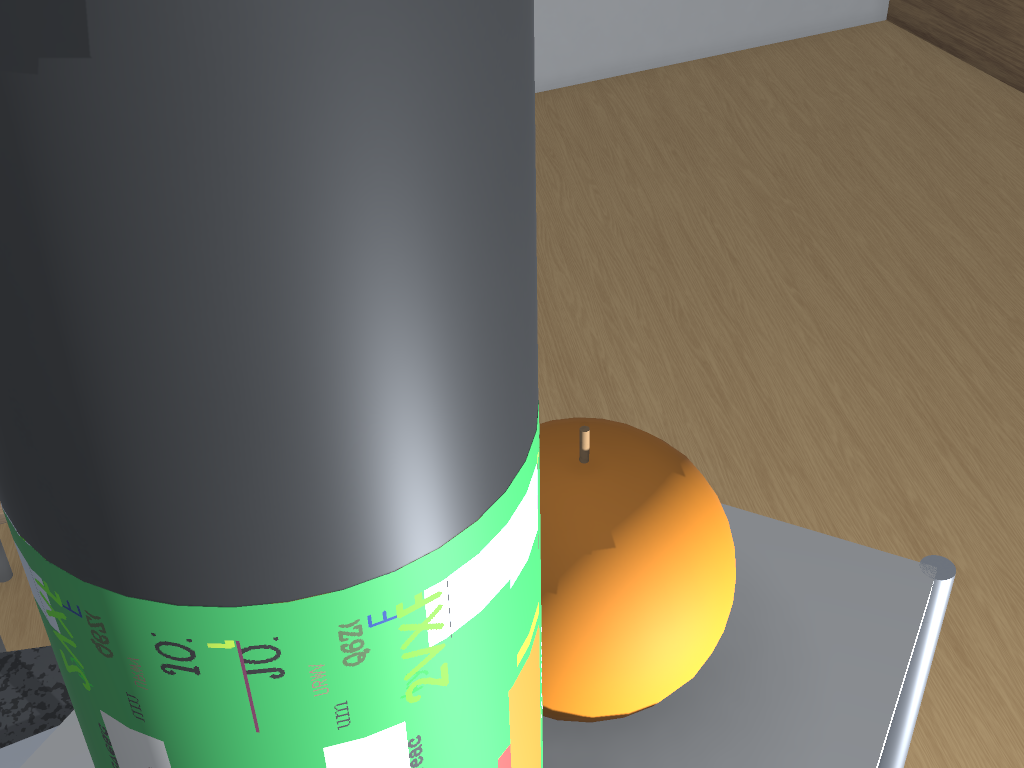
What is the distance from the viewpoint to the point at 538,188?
10.237 feet

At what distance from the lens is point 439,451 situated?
0.173m

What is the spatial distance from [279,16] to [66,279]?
0.040 metres

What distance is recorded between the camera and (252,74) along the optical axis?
0.427ft

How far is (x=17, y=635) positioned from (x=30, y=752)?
3.344 feet

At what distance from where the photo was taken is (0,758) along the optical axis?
104.3 centimetres

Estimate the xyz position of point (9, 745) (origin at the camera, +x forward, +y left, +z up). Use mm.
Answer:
(1053, 418, -301)

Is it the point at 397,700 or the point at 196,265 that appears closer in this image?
the point at 196,265

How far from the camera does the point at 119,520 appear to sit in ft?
0.547

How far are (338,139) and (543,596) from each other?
7.25 inches

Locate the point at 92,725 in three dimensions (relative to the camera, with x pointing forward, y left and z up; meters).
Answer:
(0.210, 0.070, -0.057)

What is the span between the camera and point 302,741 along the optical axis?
0.633ft

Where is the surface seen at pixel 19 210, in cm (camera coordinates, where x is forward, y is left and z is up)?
(13.9, 5.4, 1.9)

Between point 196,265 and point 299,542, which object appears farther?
point 299,542

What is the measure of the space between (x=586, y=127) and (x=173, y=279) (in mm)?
3322

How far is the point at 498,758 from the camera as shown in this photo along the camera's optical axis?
225mm

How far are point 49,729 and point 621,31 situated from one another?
2.905 metres

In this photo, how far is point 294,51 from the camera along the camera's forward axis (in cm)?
13.1

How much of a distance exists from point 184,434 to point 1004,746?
1855mm

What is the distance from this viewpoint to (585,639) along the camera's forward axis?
303 millimetres

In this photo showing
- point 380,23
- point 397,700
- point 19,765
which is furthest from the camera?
point 19,765

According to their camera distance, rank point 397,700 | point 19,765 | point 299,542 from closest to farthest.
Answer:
point 299,542, point 397,700, point 19,765
